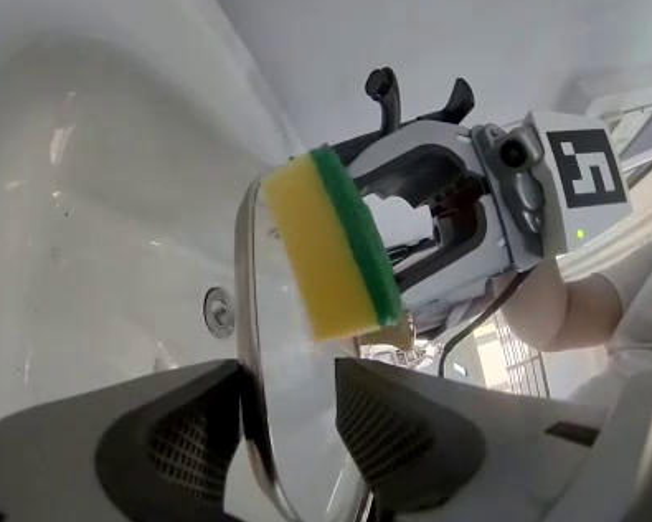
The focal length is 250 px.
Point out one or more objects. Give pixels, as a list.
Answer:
- lid [292, 471]

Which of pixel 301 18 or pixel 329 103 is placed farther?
pixel 329 103

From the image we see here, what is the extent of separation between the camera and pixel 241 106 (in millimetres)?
171

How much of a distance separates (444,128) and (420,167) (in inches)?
1.45

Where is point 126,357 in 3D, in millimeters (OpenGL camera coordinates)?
(-154, -81, -155)

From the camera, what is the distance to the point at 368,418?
0.078 m

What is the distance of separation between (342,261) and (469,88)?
0.212 metres

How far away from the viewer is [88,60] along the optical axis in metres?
0.054

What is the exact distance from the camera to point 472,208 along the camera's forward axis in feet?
0.552

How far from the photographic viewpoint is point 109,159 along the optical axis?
0.108m

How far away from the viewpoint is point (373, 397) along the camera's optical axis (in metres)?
0.075

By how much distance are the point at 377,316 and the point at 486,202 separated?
0.433ft

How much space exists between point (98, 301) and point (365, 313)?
0.606ft

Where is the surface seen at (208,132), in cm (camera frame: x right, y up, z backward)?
(-7.3, 8.1, -13.4)

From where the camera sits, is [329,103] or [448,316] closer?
[329,103]

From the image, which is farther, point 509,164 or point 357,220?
point 509,164

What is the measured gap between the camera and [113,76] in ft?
0.225

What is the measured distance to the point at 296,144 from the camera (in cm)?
30.4
